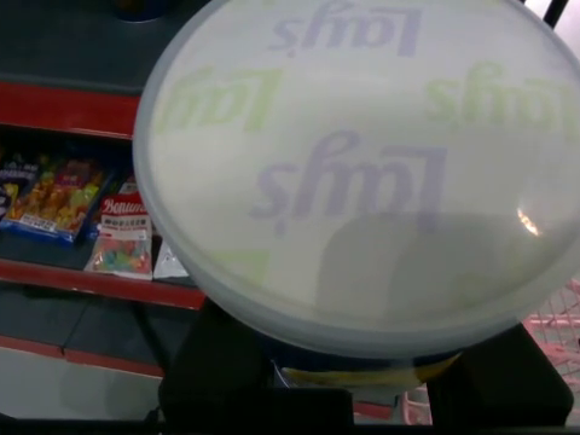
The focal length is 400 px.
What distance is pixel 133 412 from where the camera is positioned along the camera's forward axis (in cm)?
103.0

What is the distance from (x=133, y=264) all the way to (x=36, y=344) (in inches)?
22.70

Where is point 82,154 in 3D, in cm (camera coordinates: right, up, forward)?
(-43.6, 13.4, 86.6)

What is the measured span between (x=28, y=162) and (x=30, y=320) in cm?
48.6

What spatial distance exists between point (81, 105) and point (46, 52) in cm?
8.7

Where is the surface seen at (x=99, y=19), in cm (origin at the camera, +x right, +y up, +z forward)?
(-21.5, 22.4, 46.4)

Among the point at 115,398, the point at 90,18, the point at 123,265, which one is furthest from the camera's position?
the point at 115,398

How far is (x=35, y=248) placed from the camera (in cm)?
76.9

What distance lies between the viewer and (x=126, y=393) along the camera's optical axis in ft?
3.419

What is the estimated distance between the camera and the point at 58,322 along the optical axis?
1.103 meters

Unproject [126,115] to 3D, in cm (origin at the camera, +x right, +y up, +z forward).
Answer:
(-15.3, 9.5, 38.3)

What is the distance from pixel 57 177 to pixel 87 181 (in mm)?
64

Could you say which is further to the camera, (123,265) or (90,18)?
(123,265)

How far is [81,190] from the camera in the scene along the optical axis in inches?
32.03

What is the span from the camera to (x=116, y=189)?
82.9cm

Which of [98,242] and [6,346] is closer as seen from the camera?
[98,242]

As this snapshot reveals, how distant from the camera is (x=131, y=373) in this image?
42.04 inches

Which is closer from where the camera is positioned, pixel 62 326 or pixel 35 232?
pixel 35 232

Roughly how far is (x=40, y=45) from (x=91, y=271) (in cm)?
42.5

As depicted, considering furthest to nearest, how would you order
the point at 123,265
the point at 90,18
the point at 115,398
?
the point at 115,398
the point at 123,265
the point at 90,18

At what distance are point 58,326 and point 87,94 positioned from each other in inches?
36.42

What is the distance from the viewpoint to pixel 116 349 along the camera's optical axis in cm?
105.2

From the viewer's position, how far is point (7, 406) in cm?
105.0
